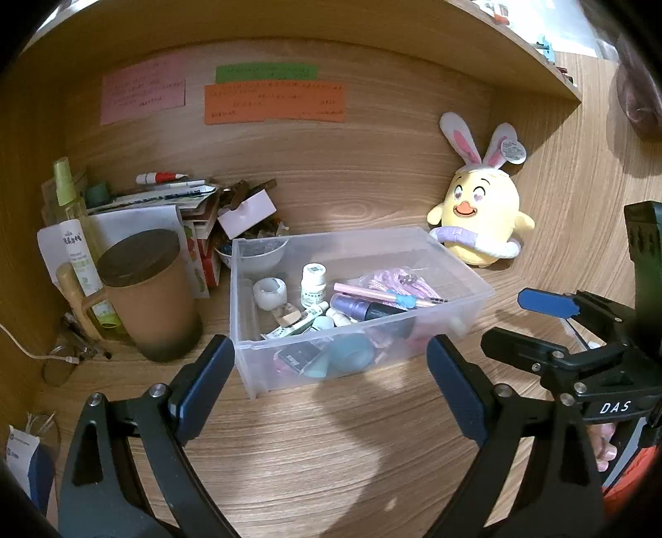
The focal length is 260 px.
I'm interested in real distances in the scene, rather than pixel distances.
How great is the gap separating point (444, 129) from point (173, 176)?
0.46 m

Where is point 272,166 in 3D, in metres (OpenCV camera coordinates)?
(-0.088, -0.154, 0.353)

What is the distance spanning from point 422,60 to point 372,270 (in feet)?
1.24

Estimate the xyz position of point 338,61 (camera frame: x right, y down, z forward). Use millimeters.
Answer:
(10, -310, 286)

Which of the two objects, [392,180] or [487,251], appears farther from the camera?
[392,180]

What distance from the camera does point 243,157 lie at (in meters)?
0.33

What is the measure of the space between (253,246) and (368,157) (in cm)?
24.0

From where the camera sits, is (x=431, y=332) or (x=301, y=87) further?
(x=301, y=87)

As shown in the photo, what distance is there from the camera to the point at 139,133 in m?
0.25

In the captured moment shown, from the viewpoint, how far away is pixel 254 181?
1.165ft

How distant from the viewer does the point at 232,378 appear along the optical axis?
21.6 centimetres

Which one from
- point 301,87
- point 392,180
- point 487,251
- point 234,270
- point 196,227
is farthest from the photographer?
point 392,180

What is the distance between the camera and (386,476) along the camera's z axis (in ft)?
0.48

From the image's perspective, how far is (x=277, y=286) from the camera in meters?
0.30

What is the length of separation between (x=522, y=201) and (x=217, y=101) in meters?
0.54

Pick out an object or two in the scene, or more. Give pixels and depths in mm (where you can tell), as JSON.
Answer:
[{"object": "desk", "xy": [331, 435], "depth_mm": 178}, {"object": "brown mug", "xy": [149, 294], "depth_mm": 172}, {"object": "clear bin", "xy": [359, 306]}, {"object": "white bottle", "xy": [313, 285], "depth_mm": 281}]

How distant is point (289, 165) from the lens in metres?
0.36

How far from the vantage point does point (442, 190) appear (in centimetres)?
46.4
